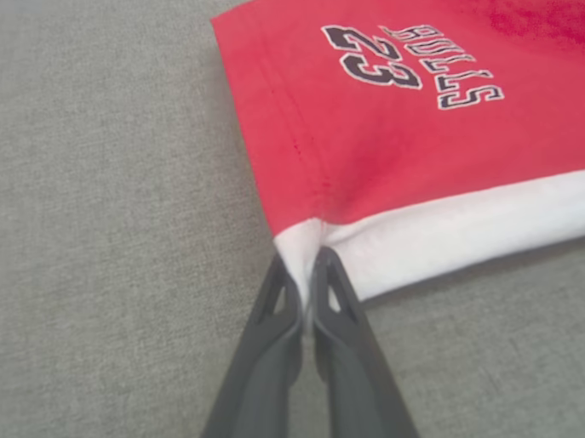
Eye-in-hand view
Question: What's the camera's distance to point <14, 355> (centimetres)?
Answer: 12.4 centimetres

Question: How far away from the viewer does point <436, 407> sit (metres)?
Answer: 0.113 metres

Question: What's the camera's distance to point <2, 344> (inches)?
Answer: 5.0 inches

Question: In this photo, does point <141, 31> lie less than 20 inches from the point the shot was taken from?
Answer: yes

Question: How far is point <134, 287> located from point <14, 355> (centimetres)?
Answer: 3.8 centimetres

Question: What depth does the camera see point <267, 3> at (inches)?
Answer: 7.0 inches

